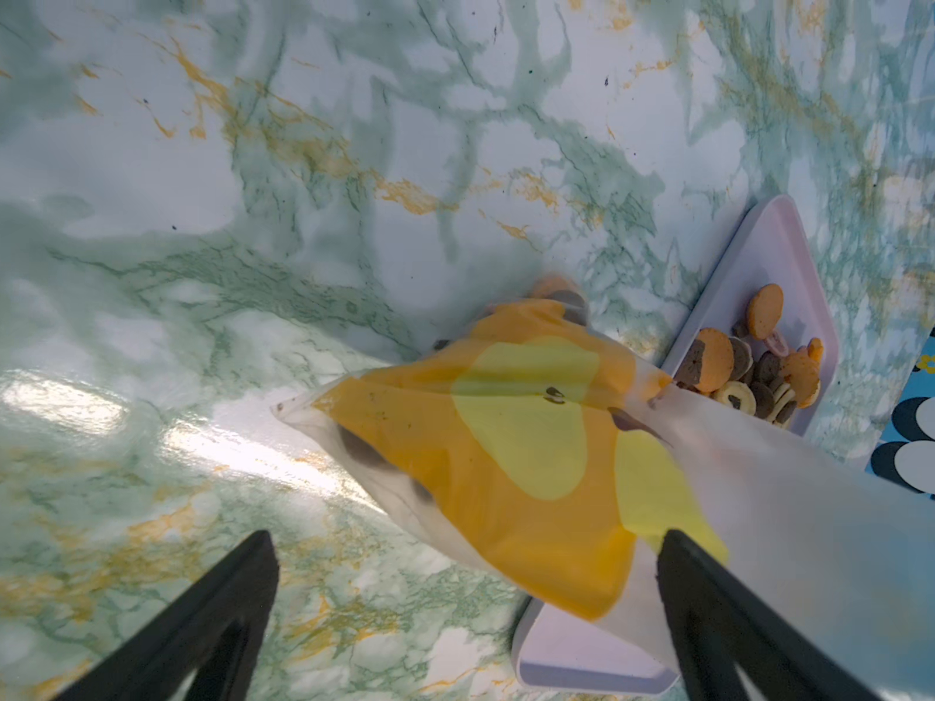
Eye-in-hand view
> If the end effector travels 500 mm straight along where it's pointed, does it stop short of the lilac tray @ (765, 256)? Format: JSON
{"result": false}
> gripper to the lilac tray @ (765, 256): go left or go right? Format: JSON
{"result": "right"}
